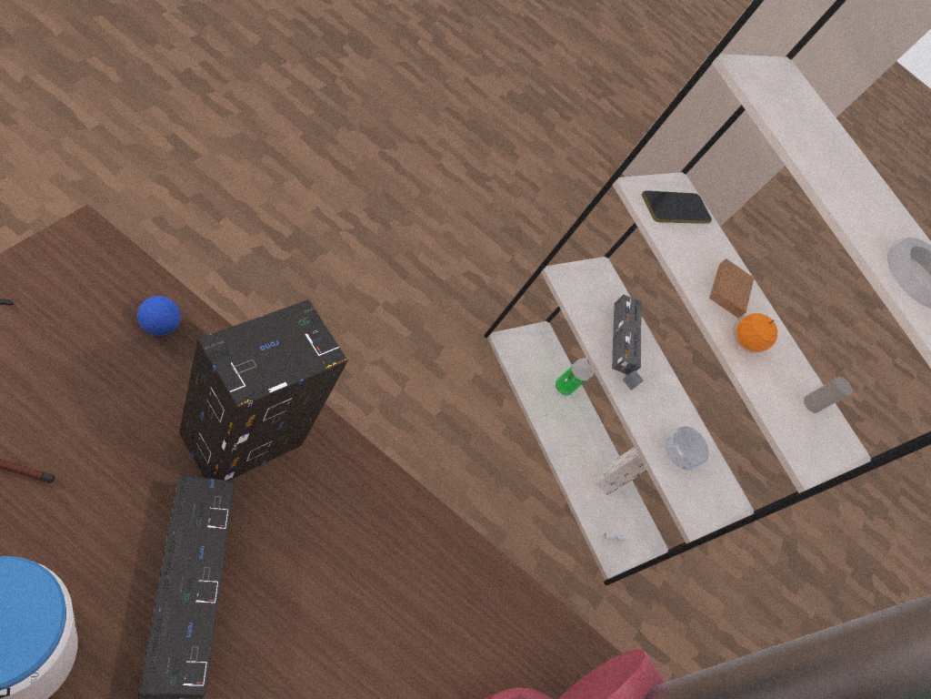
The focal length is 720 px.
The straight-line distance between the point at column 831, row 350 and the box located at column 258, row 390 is two hundred thirty-one centimetres.
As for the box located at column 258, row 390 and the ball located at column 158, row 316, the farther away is the ball.
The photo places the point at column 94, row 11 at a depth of one hundred eighty-seven centimetres.
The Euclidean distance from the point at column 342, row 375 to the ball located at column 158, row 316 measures ninety-three centimetres.
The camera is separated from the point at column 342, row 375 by one hundred sixty-three centimetres.
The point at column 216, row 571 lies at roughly sixty-one centimetres from the camera.
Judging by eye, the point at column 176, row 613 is fifty-eight centimetres from the camera.
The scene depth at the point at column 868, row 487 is two hundred fourteen centimetres.
